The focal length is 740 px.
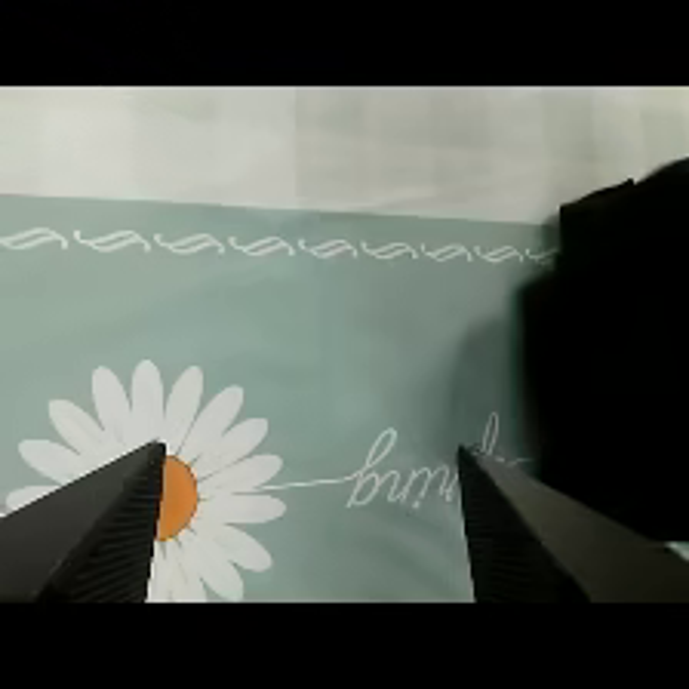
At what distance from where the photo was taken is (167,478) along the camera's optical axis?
0.32 m

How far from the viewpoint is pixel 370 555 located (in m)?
0.36

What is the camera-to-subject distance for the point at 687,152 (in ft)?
1.57

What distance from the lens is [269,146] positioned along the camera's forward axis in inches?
14.05

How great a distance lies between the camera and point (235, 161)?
349 millimetres

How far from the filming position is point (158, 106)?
0.34 metres

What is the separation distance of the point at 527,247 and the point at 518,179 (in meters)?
0.04

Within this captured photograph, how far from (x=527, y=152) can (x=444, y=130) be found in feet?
0.19

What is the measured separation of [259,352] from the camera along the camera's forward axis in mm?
347

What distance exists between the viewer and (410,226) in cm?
38.7

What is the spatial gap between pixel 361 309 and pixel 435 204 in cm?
7.4

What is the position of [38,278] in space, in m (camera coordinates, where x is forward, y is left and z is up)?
(0.308, 0.118, 0.033)

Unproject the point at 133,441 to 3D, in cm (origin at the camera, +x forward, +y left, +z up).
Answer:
(31.9, 8.1, -3.7)

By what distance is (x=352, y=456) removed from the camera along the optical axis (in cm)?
36.3

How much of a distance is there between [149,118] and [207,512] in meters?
0.18

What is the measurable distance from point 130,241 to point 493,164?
20.8 centimetres

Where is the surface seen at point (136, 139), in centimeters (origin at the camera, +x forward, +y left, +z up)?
(33.0, 8.2, 9.7)

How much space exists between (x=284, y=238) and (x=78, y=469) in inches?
5.59
